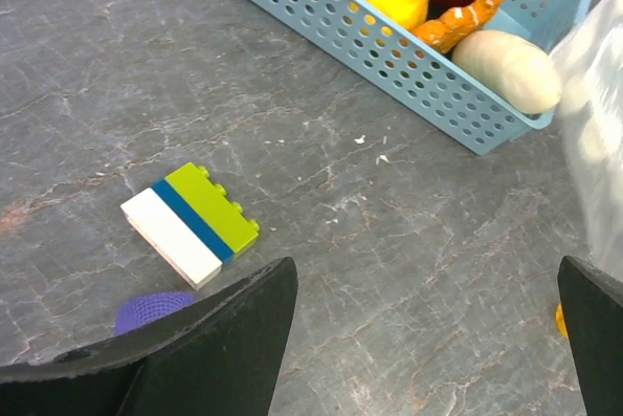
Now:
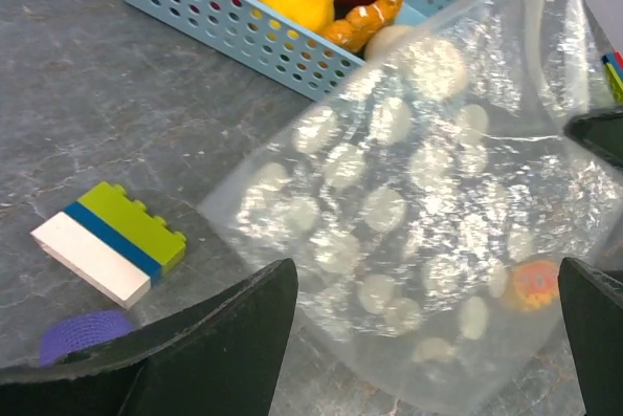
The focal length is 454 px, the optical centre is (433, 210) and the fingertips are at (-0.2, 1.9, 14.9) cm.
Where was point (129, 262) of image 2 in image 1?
[204, 244]
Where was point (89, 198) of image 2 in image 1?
[175, 177]
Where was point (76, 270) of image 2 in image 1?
[155, 246]
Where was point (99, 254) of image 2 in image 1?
[178, 233]
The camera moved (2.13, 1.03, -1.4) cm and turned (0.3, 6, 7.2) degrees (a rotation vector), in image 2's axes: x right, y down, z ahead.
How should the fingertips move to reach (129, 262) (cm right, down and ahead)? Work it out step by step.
Match in image 1: (204, 244)
Lens distortion: small
With the camera's turn undone = (204, 244) rotated by (-0.3, -6, -7.2) degrees = (148, 282)
Shift in y = 282 - 262 = 20 px
Pixels from centre = 282 - 210 = 72 px
Depth = (focal length · move down - pixels from centre · move ahead) / shift = (454 · 1.03 - 72 · (-1.4)) / 20 = (467.62 - (-100.8)) / 20 = 568.42 / 20 = 28.4 cm
Right of the camera ≈ -19.2 cm
Down from the camera ≈ 3.3 cm
Offset = (right, down, depth) - fingertips = (-19.2, 3.3, 28.4) - (-0.2, 1.9, 14.9) = (-19.0, 1.4, 13.5) cm
Would closing now pinch that exact spot? no
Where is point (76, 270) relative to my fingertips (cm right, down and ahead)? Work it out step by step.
Match in image 1: (155, 246)
Lens distortion: small
With the camera's turn undone = (155, 246) rotated by (-0.3, -6, -7.2) degrees = (92, 291)
Shift in y = 291 - 270 = 21 px
Pixels from centre = 291 - 210 = 81 px
Depth = (focal length · move down - pixels from centre · move ahead) / shift = (454 · 1.03 - 81 · (-1.4)) / 21 = (467.62 - (-113.4)) / 21 = 581.02 / 21 = 27.7 cm
Right of the camera ≈ -22.0 cm
Down from the camera ≈ 3.7 cm
Offset = (right, down, depth) - fingertips = (-22.0, 3.7, 27.7) - (-0.2, 1.9, 14.9) = (-21.8, 1.8, 12.8) cm
Would closing now pinch that exact spot? no
